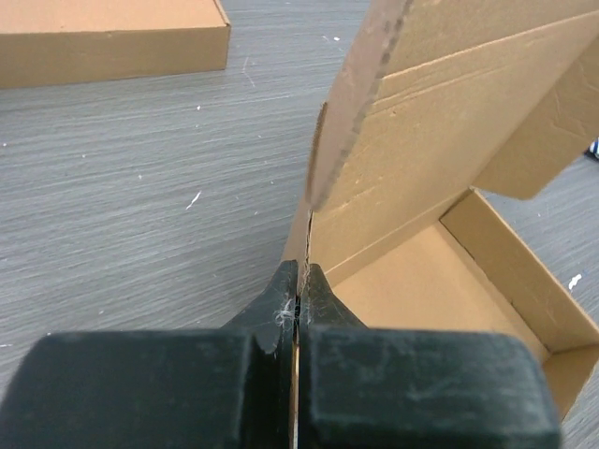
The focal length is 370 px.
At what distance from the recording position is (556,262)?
17.43 inches

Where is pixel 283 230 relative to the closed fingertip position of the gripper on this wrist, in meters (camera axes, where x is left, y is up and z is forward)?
(0.014, 0.013, 0.214)

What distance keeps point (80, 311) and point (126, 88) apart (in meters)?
0.247

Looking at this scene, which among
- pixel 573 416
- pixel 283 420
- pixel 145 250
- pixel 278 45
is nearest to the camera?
pixel 283 420

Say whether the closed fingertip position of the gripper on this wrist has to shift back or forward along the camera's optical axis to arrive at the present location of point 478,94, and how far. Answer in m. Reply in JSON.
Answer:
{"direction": "forward", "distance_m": 0.050}

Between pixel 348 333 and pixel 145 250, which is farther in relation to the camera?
pixel 145 250

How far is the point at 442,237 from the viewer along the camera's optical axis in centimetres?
40.7

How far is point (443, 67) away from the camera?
0.505 ft

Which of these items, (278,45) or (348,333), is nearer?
(348,333)

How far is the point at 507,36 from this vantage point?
16.8 cm

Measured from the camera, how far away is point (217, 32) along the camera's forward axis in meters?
0.401

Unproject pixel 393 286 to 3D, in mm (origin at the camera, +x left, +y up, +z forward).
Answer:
(-92, -60, 361)

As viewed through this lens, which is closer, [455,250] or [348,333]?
[348,333]

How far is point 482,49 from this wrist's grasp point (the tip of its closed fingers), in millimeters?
129

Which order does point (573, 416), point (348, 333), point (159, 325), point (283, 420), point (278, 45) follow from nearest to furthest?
1. point (348, 333)
2. point (283, 420)
3. point (159, 325)
4. point (573, 416)
5. point (278, 45)

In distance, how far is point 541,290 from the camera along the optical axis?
0.357 meters

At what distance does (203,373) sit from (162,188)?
1.132 ft

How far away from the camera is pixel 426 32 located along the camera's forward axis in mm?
128

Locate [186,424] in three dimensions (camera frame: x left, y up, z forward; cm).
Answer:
(0.9, -1.6, 3.0)

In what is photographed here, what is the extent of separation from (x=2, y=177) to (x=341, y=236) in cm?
30.0

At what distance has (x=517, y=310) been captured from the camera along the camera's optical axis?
384mm

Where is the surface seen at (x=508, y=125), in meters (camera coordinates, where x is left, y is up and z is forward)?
(-0.163, 0.078, 0.283)

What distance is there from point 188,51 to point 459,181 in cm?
31.9

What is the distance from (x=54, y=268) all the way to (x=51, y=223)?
4.3 centimetres

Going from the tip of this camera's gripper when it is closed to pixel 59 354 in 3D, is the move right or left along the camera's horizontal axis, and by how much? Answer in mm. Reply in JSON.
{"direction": "left", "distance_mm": 20}

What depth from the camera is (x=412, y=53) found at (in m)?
0.133

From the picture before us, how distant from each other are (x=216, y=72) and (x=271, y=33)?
0.124 meters
